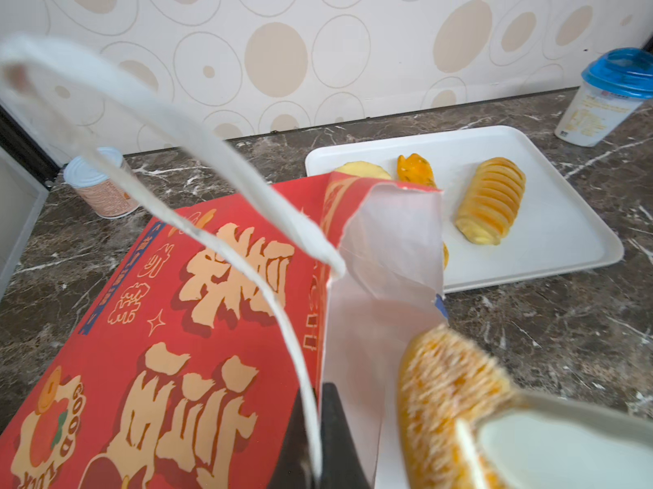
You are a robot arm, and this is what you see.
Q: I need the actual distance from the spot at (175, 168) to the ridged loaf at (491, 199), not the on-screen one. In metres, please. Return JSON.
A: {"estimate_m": 0.481}
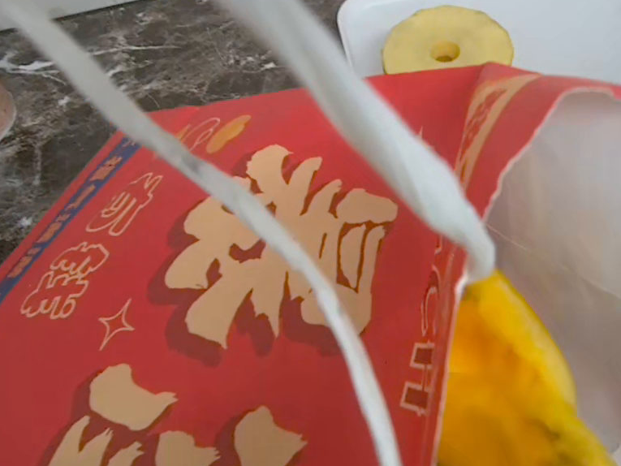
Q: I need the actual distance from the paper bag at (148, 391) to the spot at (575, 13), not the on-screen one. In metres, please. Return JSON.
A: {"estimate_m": 0.418}
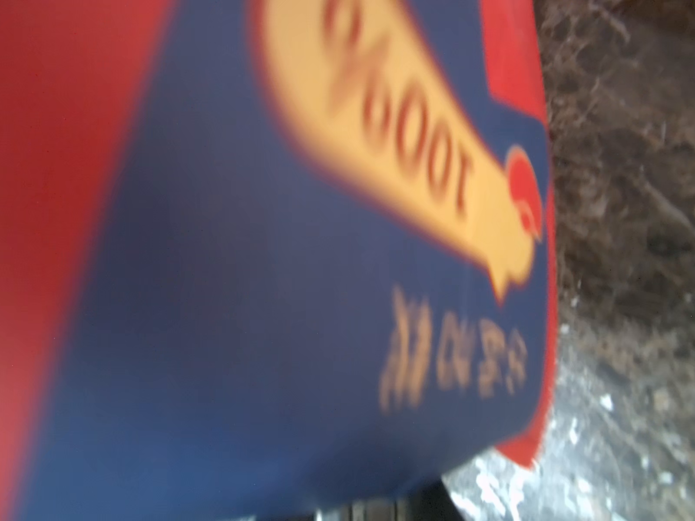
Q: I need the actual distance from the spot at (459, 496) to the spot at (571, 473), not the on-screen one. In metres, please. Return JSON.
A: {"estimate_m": 0.066}
